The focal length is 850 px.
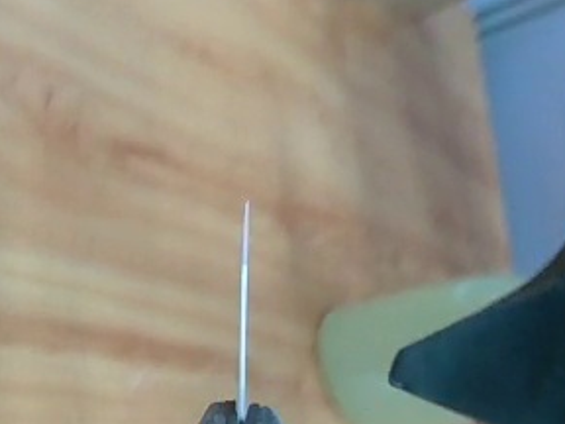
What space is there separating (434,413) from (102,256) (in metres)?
0.216

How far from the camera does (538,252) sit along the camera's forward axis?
890 mm

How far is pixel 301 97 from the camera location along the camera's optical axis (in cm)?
57.3

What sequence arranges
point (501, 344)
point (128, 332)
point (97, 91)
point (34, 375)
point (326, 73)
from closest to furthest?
point (501, 344), point (34, 375), point (128, 332), point (97, 91), point (326, 73)

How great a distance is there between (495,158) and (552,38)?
152 millimetres

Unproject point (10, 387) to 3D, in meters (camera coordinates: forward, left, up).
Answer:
(0.311, 0.103, -0.066)

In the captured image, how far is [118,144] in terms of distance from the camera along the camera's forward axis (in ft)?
1.325

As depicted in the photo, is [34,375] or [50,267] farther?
[50,267]

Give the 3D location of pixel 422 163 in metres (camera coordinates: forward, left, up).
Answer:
(0.720, -0.115, 0.038)

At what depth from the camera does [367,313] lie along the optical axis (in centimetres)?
49.3

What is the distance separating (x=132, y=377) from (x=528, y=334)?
0.171 meters

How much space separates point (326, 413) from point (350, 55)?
28.7 centimetres

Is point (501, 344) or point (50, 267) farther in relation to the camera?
point (50, 267)

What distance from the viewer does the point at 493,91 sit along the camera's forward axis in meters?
0.955

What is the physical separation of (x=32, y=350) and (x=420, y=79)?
525mm

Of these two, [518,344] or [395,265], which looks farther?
[395,265]

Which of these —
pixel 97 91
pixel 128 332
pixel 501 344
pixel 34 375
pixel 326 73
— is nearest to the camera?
pixel 501 344

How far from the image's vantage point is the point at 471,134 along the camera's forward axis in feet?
2.781

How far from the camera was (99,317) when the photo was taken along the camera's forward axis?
36.0 cm

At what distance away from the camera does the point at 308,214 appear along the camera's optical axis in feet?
1.764

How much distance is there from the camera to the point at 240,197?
1.570ft

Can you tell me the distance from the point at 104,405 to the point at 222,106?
0.662 feet

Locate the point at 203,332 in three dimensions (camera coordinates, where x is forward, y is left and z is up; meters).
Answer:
(0.417, 0.040, -0.060)
